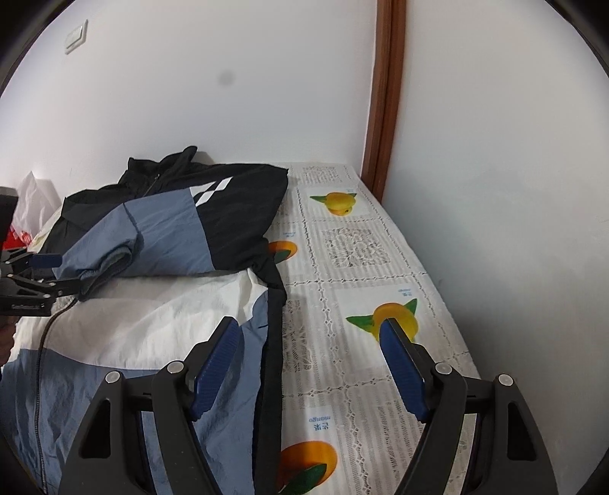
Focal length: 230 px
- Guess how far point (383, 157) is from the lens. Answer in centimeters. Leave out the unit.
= 48.9
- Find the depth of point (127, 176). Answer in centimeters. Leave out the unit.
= 40.1
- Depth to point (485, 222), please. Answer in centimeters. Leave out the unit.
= 24.5
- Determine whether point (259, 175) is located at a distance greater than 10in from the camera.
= yes
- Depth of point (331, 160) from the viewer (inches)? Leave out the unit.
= 21.2
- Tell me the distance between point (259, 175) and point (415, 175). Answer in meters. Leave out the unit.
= 0.298
